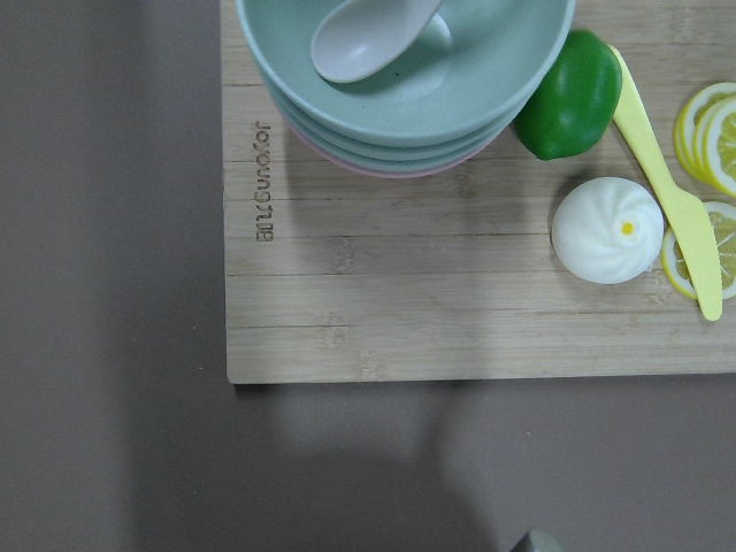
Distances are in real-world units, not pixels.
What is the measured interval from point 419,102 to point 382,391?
17.0 cm

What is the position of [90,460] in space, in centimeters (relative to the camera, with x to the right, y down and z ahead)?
(-17.0, 11.4, 32.3)

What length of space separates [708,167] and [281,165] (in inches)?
9.75

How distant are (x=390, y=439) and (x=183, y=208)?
18.9cm

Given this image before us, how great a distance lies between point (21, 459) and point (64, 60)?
9.65 inches

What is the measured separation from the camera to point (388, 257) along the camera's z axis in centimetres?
31.4

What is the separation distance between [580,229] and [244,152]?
19.5 centimetres

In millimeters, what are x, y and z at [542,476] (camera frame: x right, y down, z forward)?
(106, 124, 327)

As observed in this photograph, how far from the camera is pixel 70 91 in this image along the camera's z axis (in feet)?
1.06

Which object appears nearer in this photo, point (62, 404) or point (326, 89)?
point (326, 89)

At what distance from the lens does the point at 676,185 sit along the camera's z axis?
0.31 metres

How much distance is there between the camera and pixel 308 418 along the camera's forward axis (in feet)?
1.07

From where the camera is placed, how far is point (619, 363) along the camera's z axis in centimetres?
31.8

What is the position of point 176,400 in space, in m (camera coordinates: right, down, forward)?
(-0.117, 0.077, 0.324)

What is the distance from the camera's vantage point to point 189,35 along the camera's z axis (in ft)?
1.06

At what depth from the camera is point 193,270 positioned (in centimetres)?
32.4

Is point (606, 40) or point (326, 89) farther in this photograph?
point (606, 40)

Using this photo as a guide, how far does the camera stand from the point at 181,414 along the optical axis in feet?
1.06

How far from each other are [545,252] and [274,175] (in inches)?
6.58

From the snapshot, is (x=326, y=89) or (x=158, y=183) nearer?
(x=326, y=89)

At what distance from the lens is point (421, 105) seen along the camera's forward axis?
25.5 cm
